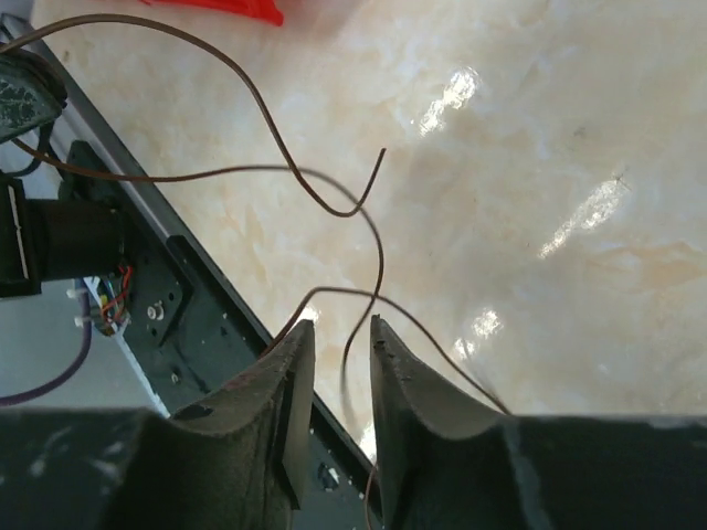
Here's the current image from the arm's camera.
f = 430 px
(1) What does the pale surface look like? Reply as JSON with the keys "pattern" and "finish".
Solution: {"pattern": "marbled", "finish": "glossy"}
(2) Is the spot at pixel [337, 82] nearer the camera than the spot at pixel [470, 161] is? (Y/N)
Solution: N
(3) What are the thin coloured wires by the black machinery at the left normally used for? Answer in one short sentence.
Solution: They normally carry electrical power or signals.
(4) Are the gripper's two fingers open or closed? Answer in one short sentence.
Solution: The gripper is open, with a gap between its two fingers.
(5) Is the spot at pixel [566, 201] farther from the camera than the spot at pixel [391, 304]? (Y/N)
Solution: N
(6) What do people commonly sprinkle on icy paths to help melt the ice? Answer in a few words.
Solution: Salt
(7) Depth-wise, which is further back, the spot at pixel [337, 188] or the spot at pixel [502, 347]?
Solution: That would be the spot at pixel [337, 188].
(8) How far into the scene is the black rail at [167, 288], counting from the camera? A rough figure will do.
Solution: About 324 mm.
